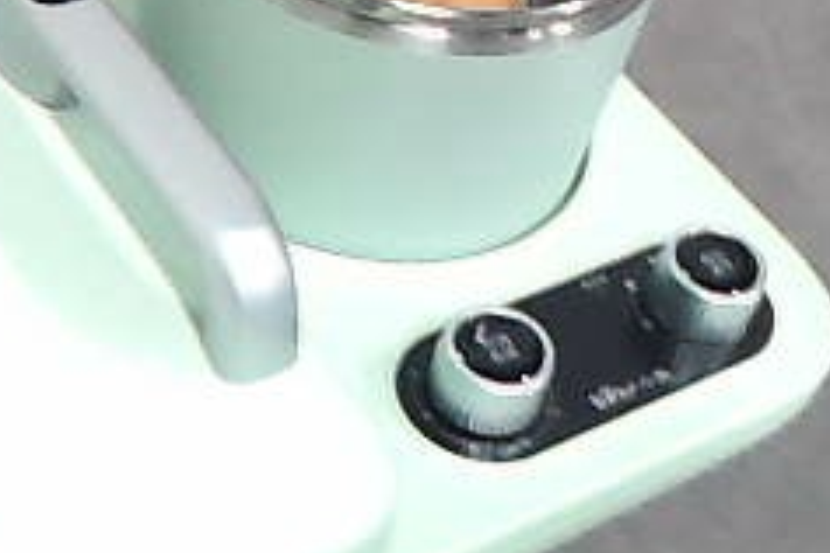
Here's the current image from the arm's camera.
Q: Hey, quick question: would the knob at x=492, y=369 be too wide for the gripper if the fingers open to 2cm?
A: Yes
Q: Which side of the image would the silver handle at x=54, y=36 move toward on its way to the knob, the left or the right?
A: Right
Q: Which vertical direction in the image is the knob from the silver handle? Answer up or down.
A: Down
